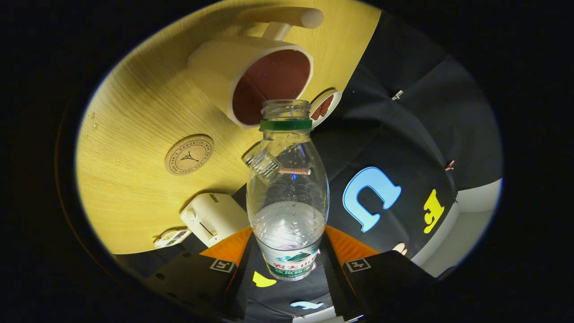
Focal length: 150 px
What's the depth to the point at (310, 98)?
15.6 in

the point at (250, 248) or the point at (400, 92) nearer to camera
the point at (250, 248)

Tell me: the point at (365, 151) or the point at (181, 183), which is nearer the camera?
the point at (181, 183)

